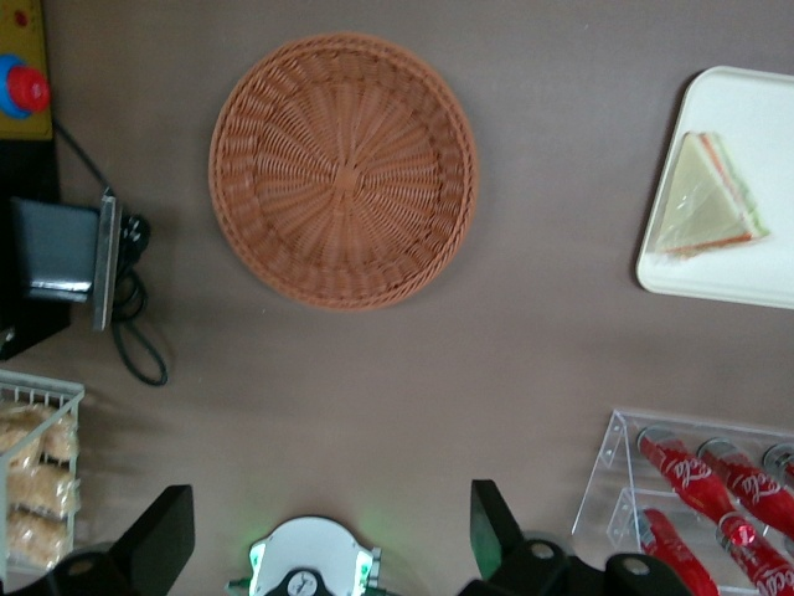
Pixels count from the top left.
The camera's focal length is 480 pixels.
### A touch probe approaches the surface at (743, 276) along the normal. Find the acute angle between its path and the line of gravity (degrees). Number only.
0

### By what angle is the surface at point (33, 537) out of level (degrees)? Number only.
7

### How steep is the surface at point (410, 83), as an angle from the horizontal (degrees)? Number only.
57

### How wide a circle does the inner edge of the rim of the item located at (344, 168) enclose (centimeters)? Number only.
27.6

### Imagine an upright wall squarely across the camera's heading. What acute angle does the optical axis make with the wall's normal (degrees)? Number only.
73

